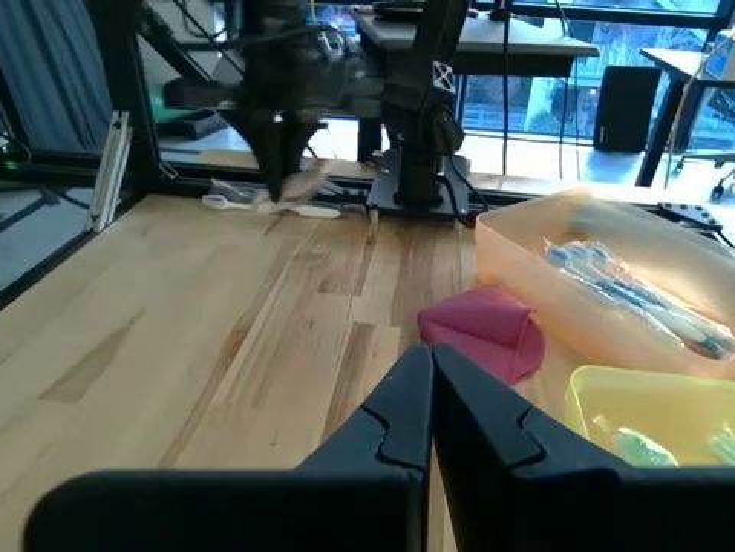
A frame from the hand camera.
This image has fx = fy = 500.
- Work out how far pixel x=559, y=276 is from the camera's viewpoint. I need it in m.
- About 0.423 metres.
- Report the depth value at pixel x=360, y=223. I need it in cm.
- About 62.0 centimetres.
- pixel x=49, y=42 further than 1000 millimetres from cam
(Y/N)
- Y.
